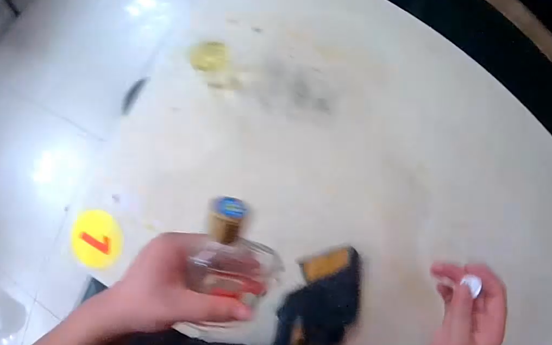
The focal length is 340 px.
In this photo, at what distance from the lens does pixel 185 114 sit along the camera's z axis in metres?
1.221

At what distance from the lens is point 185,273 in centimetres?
22.8

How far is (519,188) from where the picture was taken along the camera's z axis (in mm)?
545

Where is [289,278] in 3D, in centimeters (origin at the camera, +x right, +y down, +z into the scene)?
(2.2, 15.9, 48.8)

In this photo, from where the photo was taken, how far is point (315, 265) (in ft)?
1.615

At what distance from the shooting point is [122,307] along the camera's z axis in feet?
0.715

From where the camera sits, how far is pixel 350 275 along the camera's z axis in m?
0.486

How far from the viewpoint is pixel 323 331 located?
452 millimetres

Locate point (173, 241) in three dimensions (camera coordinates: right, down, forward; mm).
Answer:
(-79, 52, 245)

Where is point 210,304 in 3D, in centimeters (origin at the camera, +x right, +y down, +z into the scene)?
(-4.6, 9.3, 22.1)

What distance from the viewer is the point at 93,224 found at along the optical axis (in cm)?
49.1

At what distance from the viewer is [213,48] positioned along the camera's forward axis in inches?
18.31
